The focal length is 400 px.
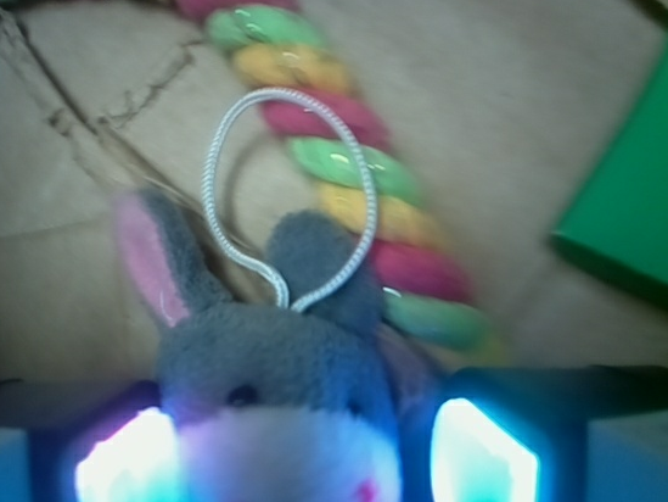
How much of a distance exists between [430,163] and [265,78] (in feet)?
0.123

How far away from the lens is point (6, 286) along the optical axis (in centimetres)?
8.2

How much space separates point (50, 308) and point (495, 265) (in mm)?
97

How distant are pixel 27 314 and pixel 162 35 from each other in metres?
0.069

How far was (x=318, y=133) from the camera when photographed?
0.072 m

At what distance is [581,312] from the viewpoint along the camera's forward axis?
84 millimetres

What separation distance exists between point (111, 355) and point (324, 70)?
7.2 cm

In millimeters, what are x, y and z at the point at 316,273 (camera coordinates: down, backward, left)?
(4, -77, 3)

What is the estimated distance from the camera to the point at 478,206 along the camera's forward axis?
0.282ft

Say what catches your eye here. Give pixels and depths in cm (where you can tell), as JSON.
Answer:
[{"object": "green block", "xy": [647, 205], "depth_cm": 7.0}, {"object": "twisted rope", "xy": [330, 176]}]

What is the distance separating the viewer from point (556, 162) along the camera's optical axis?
8.6 centimetres

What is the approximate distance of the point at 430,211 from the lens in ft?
0.282

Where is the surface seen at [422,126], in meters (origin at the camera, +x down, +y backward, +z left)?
(-0.026, -0.086, -0.019)

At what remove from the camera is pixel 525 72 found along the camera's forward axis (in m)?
0.087

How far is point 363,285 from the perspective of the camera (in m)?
0.076
